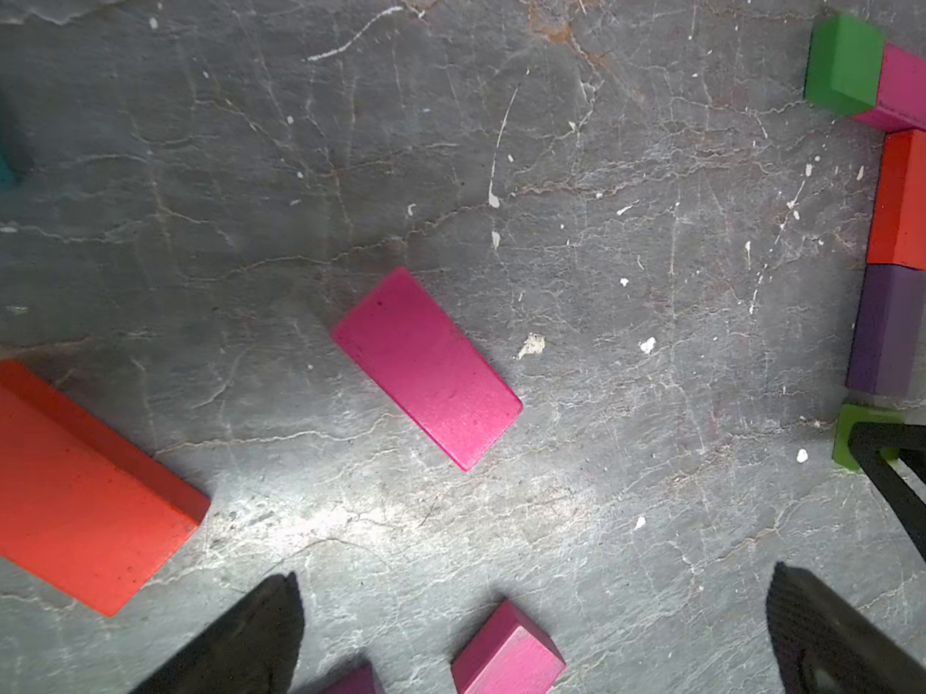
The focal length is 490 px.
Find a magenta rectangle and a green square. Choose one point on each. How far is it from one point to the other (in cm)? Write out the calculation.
Magenta rectangle: pixel (427, 368), depth ≈ 15.2 cm
Green square: pixel (842, 60), depth ≈ 20.7 cm
Difference across the image ≈ 20.1 cm
Depth difference = 20.7 − 15.2 = 5.5 cm
Straight-line distance = √(difference across the image² + depth difference²) = √(20.1² + 5.5²) = 20.8 cm
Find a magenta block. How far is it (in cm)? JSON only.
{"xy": [918, 95], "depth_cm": 22.7}
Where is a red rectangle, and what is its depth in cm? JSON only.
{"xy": [36, 482], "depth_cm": 11.8}
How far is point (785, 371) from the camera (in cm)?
23.4
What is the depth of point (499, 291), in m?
0.174
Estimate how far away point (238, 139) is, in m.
0.139
